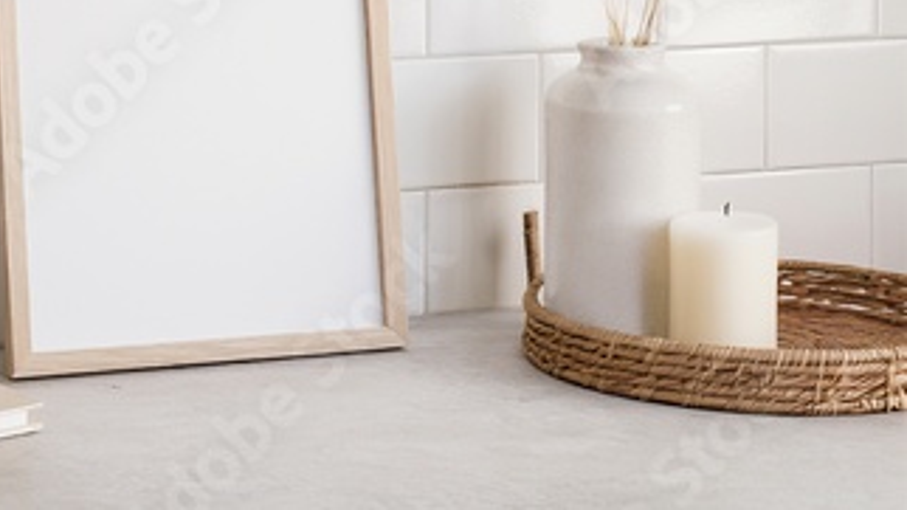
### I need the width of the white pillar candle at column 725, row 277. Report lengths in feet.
0.2 feet

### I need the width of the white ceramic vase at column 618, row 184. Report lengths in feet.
0.3 feet

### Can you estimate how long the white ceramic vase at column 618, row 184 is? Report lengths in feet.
0.5 feet

